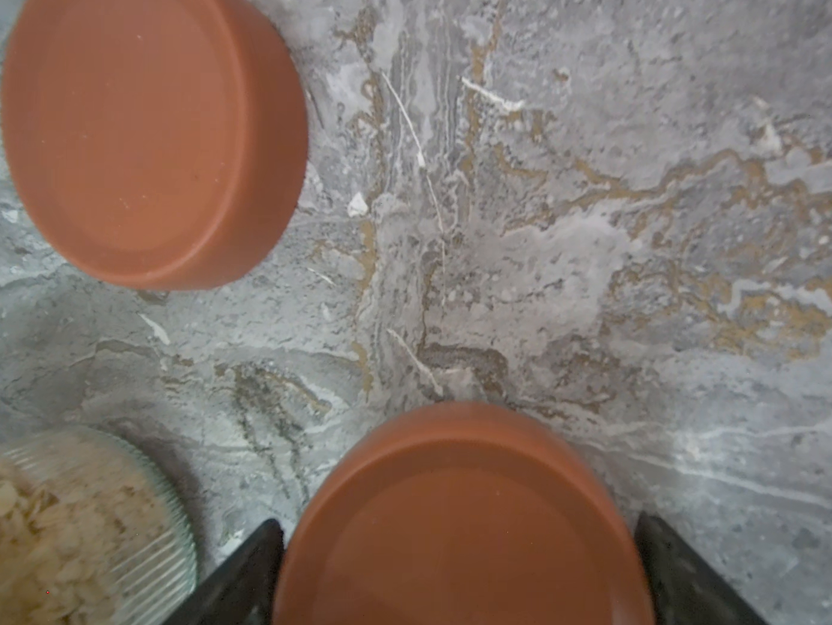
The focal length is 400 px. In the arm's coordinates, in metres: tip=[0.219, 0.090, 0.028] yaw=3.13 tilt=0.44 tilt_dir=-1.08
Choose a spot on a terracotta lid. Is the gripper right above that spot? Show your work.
Terracotta lid: pixel (461, 570)
Going straight down, the gripper lands at: (468, 542)
Error right in the image ≈ 0.002 m
Error up in the image ≈ 0.004 m
Image right, in the arm's axes = (cos(yaw), sin(yaw)) = (cos(3.13), sin(3.13)) = (-1.000, 0.012)
Image up, in the arm's axes = (-sin(yaw), cos(yaw)) = (-0.012, -1.000)
Move = error right × image right + error up × image up = 0.002 × (-1.000, 0.012) + 0.004 × (-0.012, -1.000) = (-0.002, -0.004) m
Goal = tip + move = (0.219, 0.090) + (-0.002, -0.004) = (0.217, 0.086) m
Length of the move = √((-0.002)² + (-0.004)²) = 0.004 m
Lined up (within 0.02 m)? 0.004 < 0.02, so yes
